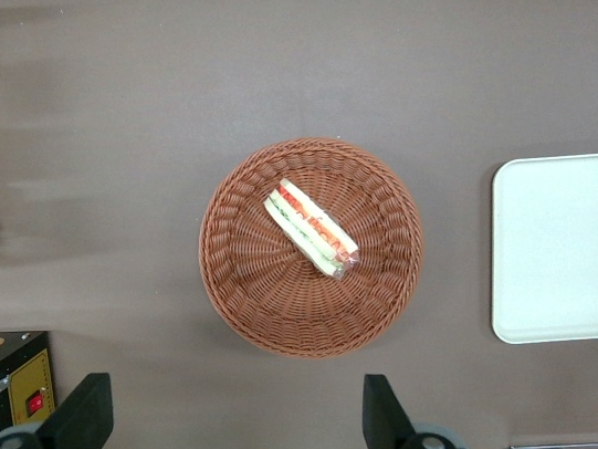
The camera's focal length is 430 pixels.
Distance from the fingertips to the sandwich: 36.1 cm.
Distance from the fingertips to the basket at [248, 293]: 45.0 cm.
